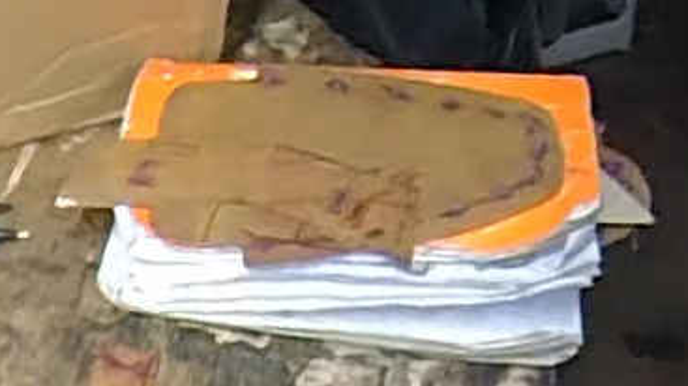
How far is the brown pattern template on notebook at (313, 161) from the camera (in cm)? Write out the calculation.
Endpoints: (71, 164), (566, 161)
Actual size: about 20.8 cm
Size in the image = sqrt((566 - 71)^2 + (164 - 161)^2) = 495 px
Focal length: about 1130 px
Depth = focal length * actual size / size in the image = 1130 * 20.8 / 495 = 47.5 cm
